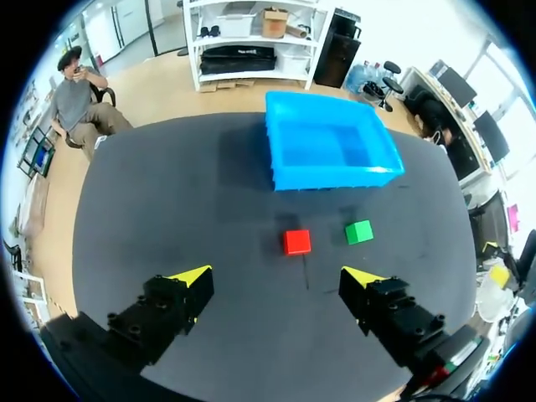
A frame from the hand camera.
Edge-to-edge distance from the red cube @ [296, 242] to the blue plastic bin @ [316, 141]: 0.063 meters
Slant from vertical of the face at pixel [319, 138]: 88 deg
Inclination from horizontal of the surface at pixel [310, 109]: 85 deg
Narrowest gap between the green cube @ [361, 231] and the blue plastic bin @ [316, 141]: 0.060 meters
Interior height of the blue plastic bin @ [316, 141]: 0.067 meters
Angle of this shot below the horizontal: 68 deg
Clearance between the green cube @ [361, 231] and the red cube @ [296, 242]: 0.070 meters
